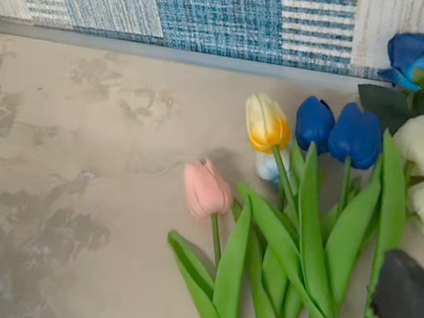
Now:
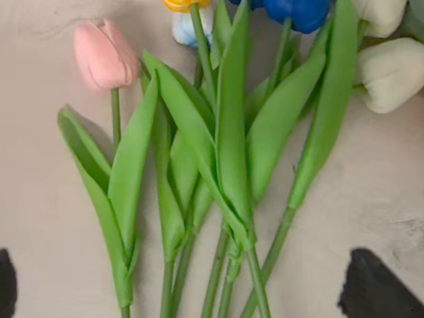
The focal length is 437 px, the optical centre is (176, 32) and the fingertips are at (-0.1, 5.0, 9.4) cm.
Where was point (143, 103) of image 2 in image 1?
[237, 225]
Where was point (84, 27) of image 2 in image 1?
[191, 164]
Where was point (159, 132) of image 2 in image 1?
[252, 249]
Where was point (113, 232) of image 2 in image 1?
out of view
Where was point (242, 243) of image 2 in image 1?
out of view
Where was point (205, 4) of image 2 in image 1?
[283, 146]
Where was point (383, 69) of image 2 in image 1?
out of view
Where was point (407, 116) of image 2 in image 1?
out of view
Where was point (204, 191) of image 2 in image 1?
[293, 297]
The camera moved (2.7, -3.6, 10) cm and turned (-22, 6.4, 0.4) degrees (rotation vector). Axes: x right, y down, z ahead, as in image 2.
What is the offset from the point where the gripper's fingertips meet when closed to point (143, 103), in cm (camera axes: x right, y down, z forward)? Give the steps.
Match in image 1: (237, 225)
Lens distortion: small, but non-square pixels can throw off triangulation
Depth by eye ~ 24.0 cm
Right of the camera ~ -1.8 cm
Down from the camera ~ 3.6 cm
From the fingertips = (right, down, depth) - fingertips = (-1.8, 3.6, 24.0) - (-0.1, 5.0, 9.4) = (-1.7, -1.4, 14.6) cm
Between the fingers? no
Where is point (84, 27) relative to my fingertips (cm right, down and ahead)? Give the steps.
Match in image 1: (191, 164)
Lens distortion: small
Corrected for the turn = (191, 164) rotated by (22, -6.4, -0.4) degrees = (142, -8)
Parallax in x = 142 - 84 = 58 px
Pixels from centre = 142 - 176 = -34 px
Depth = (focal length * move right - pixels from centre * move ahead) / parallax = (437 * 2.7 - (-34) * 10) / 58 = (1179.9 - (-340)) / 58 = 1519.9 / 58 = 26.2 cm
Right of the camera = (x - centre x) * depth / focal length = (84 - 176) * 26.2 / 437 = -5.5 cm
Down from the camera = (y - centre y) * depth / focal length = (27 - 32) * 26.2 / 437 = -0.3 cm
From the fingertips = (right, down, depth) - fingertips = (-5.5, -0.3, 26.2) - (-0.1, 5.0, 9.4) = (-5.4, -5.3, 16.8) cm
Between the fingers? no
